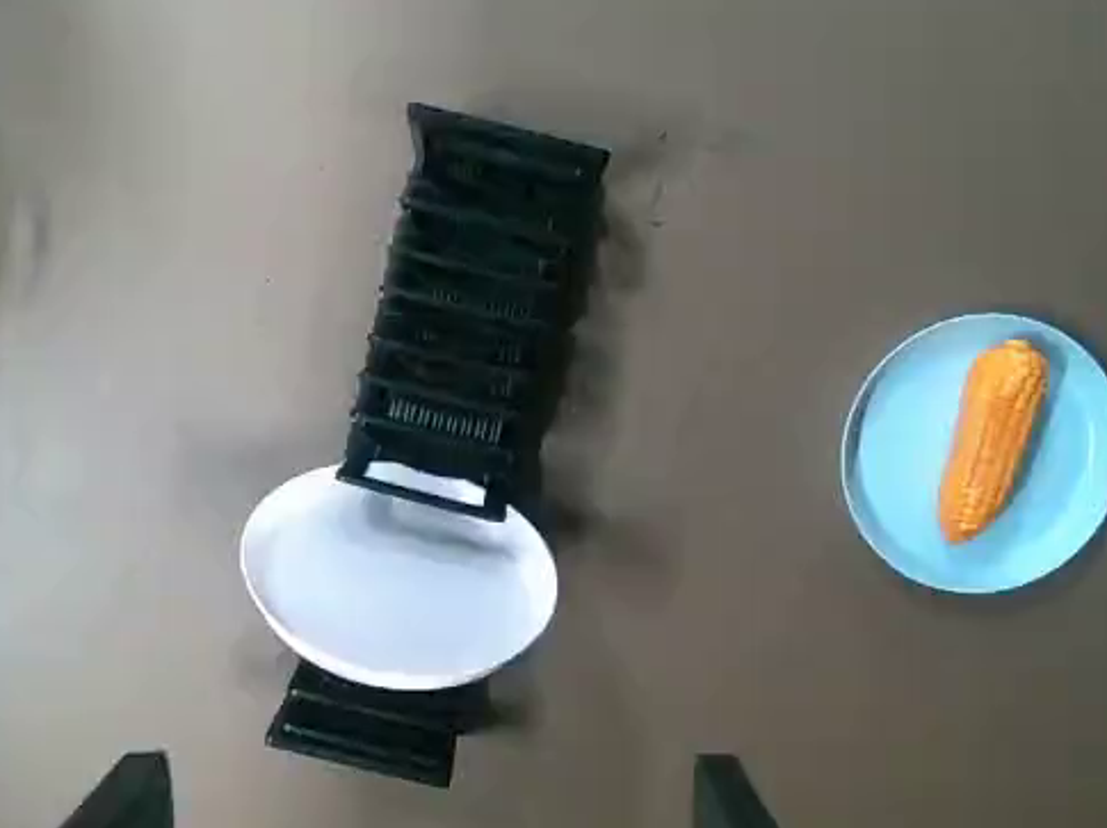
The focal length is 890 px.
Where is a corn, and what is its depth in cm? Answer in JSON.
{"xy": [987, 434], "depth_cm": 55.1}
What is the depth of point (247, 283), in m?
0.591
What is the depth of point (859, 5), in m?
0.560
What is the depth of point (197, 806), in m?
0.636
